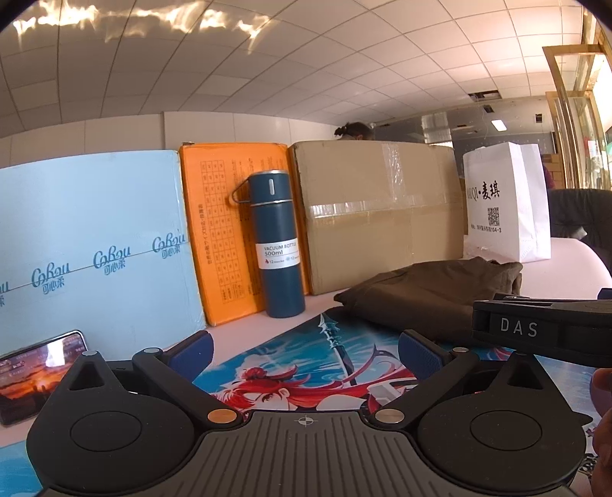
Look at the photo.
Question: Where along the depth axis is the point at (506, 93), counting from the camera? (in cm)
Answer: 336.0 centimeters

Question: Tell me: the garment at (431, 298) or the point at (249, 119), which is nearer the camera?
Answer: The garment at (431, 298)

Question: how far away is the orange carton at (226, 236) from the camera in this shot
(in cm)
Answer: 44.1 centimeters

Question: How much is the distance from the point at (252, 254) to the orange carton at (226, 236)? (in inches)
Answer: 2.2 inches

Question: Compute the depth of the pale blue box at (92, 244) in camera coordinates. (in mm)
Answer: 277 millimeters

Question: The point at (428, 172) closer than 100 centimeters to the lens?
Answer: Yes

